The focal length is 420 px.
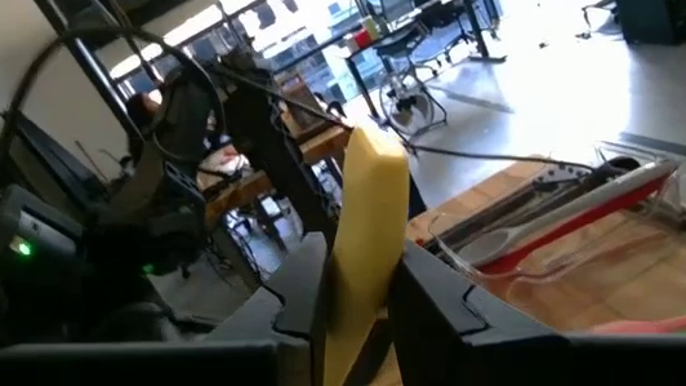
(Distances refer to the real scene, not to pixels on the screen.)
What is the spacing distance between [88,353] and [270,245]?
290.1cm

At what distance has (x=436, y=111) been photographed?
3644mm

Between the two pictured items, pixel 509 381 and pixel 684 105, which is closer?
pixel 509 381

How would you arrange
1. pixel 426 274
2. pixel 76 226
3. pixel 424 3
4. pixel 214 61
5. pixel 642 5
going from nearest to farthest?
pixel 426 274
pixel 76 226
pixel 214 61
pixel 642 5
pixel 424 3

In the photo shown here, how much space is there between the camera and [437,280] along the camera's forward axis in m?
0.080

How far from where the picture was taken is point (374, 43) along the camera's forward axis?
431.6 centimetres

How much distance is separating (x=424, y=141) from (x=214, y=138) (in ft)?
10.364

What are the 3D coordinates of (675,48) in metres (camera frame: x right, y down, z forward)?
(2.216, -0.967, 2.861)

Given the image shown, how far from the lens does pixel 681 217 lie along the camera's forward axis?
1.689 ft

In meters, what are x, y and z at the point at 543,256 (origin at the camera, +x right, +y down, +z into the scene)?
(0.269, 0.085, 0.577)

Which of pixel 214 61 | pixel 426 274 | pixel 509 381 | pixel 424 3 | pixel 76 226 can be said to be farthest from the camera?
pixel 424 3

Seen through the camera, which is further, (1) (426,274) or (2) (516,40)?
(2) (516,40)

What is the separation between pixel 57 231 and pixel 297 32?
4.480 meters

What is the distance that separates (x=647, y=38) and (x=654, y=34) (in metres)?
0.063

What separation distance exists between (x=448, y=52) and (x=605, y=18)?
4.653 ft

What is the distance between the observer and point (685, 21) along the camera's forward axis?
2.851 m

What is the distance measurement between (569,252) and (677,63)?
2913mm

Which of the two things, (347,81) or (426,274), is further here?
(347,81)

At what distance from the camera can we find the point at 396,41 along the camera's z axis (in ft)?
14.322

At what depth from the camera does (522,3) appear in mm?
4383

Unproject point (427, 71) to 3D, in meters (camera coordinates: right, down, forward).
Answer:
(0.905, -1.311, 4.547)

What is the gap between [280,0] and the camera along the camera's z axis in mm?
4280

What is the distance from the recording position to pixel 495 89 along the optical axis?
375.9 centimetres
